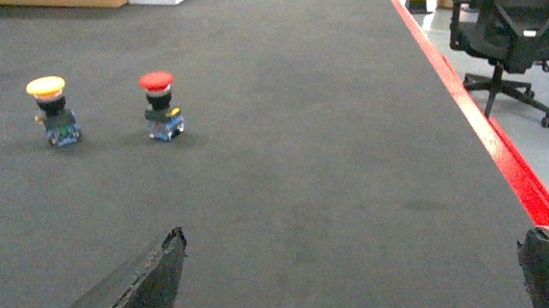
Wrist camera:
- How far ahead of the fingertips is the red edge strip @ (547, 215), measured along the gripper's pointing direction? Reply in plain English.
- Measured along the approach axis, the fingertips are short of the red edge strip @ (547, 215) by 252 millimeters.
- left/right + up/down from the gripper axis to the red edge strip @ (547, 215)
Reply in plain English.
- To line the gripper up with the red edge strip @ (547, 215) in its own frame, it should move 222 millimeters right and 198 millimeters down.
